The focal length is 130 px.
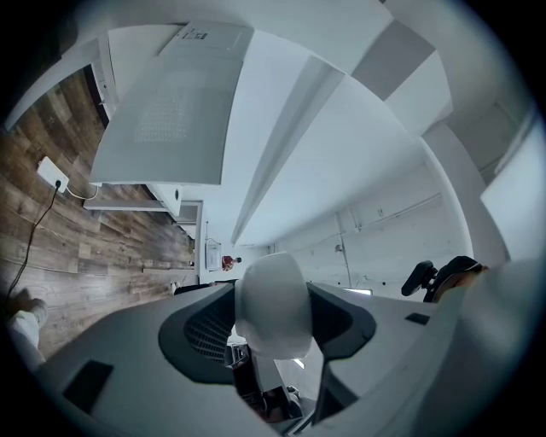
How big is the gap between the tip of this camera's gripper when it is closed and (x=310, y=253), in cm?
320.8

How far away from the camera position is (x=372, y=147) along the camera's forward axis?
2.750 ft

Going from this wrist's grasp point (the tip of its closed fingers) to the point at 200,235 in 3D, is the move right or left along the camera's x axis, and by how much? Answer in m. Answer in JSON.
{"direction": "left", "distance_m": 0.920}

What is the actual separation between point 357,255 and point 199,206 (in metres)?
2.593

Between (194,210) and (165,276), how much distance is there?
1192mm

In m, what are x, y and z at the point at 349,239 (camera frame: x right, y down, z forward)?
(1.375, 0.378, 2.076)

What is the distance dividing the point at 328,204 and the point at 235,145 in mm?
1579

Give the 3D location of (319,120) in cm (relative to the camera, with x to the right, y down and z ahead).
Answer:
(28.8, -59.5, 64.8)

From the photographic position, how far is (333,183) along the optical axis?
137.4 cm

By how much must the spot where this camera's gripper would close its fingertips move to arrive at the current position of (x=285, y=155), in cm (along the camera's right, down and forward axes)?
(10.1, -57.0, 88.6)

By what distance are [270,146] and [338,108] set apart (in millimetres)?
585

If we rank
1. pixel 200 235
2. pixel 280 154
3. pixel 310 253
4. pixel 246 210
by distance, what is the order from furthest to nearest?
1. pixel 310 253
2. pixel 246 210
3. pixel 200 235
4. pixel 280 154

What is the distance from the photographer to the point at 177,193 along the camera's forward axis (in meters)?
0.623

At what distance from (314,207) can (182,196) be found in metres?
1.936

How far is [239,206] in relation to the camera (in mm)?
1976

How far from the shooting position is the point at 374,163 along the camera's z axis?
40.80 inches

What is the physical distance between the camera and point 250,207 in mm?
2085

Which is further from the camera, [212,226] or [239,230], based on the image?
[239,230]

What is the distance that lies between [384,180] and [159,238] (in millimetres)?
3374

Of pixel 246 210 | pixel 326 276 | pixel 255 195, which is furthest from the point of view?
pixel 326 276

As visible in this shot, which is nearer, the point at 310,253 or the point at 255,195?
the point at 255,195

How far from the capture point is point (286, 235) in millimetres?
3752

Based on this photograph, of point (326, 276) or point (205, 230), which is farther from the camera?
point (326, 276)

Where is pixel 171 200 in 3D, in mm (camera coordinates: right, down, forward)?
(-500, -90, 544)

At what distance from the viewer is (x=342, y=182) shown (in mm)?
1350

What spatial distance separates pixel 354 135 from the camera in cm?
74.1

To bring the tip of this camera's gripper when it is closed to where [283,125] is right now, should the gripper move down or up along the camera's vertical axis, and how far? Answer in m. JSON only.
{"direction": "up", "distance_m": 0.730}
